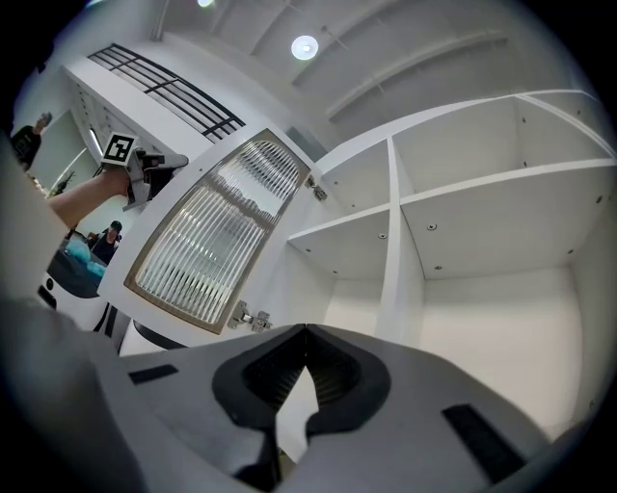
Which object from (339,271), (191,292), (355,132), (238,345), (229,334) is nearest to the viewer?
(238,345)

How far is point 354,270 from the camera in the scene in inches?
15.49

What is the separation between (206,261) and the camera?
0.256 metres

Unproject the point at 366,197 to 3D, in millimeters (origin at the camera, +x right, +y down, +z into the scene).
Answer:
(221, -195, 521)

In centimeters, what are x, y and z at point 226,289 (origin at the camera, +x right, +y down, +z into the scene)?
(-17.3, 8.5, 27.3)

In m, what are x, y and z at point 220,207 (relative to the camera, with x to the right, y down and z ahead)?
(-0.194, -0.090, 0.282)

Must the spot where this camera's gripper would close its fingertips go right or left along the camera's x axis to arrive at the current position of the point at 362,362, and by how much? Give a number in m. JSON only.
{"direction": "right", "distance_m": 0.031}

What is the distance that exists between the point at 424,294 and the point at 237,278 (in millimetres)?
426

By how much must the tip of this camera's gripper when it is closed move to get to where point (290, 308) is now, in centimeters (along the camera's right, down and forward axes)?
(-4.2, 10.6, 26.1)

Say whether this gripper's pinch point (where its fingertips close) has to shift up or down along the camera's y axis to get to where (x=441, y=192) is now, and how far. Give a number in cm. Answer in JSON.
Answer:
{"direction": "up", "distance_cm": 12.3}

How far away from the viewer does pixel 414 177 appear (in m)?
0.372

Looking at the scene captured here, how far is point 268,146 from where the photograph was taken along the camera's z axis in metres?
0.374

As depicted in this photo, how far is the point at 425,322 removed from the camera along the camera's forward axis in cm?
24.8

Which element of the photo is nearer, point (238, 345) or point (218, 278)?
point (238, 345)

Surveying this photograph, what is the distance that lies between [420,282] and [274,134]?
0.566m

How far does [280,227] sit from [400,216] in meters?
0.284

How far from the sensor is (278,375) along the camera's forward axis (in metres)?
0.070

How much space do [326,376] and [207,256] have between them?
0.949ft

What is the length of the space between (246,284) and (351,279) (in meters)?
0.322

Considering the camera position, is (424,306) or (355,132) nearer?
(424,306)

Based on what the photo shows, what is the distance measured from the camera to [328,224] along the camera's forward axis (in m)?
0.277

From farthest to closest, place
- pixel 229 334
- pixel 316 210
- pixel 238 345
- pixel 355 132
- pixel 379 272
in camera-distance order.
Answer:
pixel 355 132 > pixel 316 210 > pixel 379 272 > pixel 229 334 > pixel 238 345

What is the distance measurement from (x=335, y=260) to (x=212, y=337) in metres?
0.336

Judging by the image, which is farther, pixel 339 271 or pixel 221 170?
pixel 339 271

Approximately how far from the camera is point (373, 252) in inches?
11.41

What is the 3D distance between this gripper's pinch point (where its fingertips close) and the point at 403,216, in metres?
0.186

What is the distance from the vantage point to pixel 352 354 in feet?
0.200
